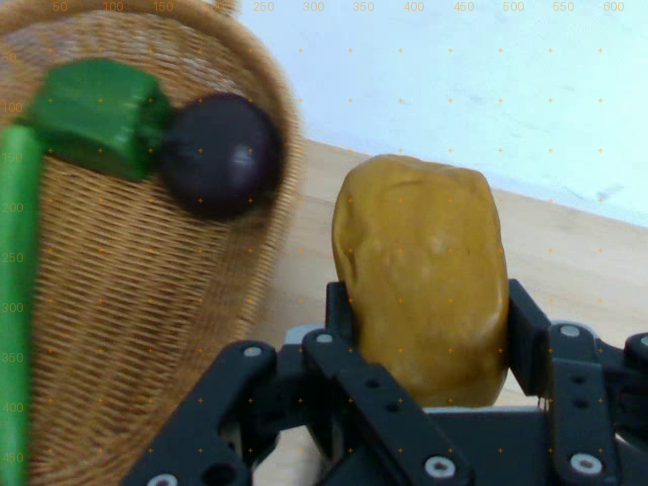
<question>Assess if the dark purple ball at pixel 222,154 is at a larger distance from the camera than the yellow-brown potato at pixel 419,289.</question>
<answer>yes</answer>
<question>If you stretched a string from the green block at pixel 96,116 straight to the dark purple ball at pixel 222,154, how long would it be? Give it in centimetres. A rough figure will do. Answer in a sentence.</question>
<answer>The 3D distance between the green block at pixel 96,116 and the dark purple ball at pixel 222,154 comes to 9 cm.</answer>
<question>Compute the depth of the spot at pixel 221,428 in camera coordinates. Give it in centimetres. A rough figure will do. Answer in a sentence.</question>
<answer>In this image, the depth of the spot at pixel 221,428 is roughly 11 cm.</answer>
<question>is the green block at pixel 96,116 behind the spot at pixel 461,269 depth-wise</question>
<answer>yes</answer>
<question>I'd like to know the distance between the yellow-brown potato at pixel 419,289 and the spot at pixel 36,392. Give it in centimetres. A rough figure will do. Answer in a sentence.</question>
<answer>The Euclidean distance from the yellow-brown potato at pixel 419,289 to the spot at pixel 36,392 measures 31 cm.</answer>
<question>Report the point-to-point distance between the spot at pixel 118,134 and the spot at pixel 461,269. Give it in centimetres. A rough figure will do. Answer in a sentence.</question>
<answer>Between the spot at pixel 118,134 and the spot at pixel 461,269, the distance is 28 cm.</answer>
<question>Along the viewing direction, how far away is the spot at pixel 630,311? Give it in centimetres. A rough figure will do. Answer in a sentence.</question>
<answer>The distance between the lens and the spot at pixel 630,311 is 42 cm.</answer>
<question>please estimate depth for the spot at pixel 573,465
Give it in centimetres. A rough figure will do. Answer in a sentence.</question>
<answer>The spot at pixel 573,465 appears at a camera distance of 9 cm.</answer>
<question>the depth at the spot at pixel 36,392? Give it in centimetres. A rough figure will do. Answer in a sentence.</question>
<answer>The photo places the spot at pixel 36,392 at a depth of 38 cm.</answer>
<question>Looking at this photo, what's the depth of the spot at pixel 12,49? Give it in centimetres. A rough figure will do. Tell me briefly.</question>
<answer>The depth of the spot at pixel 12,49 is 43 cm.</answer>
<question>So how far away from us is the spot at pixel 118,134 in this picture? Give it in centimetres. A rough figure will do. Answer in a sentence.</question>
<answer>The spot at pixel 118,134 appears at a camera distance of 38 cm.</answer>
